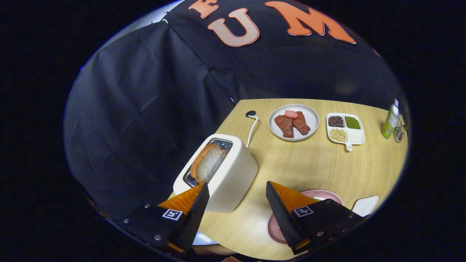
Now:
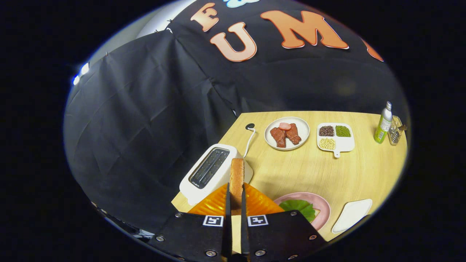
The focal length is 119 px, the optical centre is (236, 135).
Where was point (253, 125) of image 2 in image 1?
[254, 112]
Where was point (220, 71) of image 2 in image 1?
[217, 57]
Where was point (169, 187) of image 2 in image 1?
[164, 182]
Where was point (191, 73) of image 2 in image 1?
[186, 59]
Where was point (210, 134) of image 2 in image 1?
[207, 123]
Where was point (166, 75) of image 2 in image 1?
[158, 62]
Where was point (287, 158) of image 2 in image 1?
[296, 149]
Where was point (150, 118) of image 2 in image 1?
[141, 108]
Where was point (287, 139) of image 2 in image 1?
[294, 128]
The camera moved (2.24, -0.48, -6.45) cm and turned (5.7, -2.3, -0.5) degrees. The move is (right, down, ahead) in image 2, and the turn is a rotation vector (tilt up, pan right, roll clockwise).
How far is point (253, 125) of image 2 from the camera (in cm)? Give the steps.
Match in image 1: (254, 112)
Lens distortion: small
Corrected for the turn = (254, 112) rotated by (-5.7, 2.3, 0.5) degrees = (259, 124)
Shift in x = 259 - 253 = 6 px, too small to triangulate
Depth by eye ≈ 67.0 cm
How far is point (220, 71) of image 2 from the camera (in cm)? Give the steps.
Match in image 1: (217, 57)
Lens distortion: too large to triangulate
Depth by eye ≈ 80.9 cm
